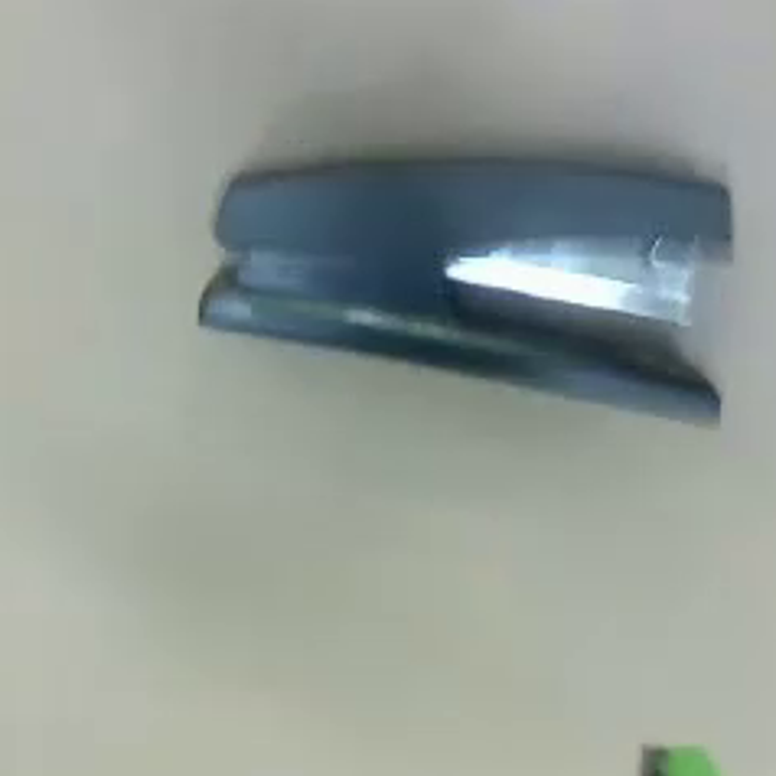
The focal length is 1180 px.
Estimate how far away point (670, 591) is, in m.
0.296
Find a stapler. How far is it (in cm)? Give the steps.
Position in the image: (467, 291)
Edge pixels: (455, 370), (496, 152)
Size in the image = sqrt((496 - 455)**2 + (370 - 152)**2) = 222 px
Physical size ~ 4.9 cm
Depth = focal length * physical size / size in the image = 1180 * 4.9 / 222 = 26.0 cm
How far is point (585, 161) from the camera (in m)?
0.258
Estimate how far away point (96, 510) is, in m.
0.300
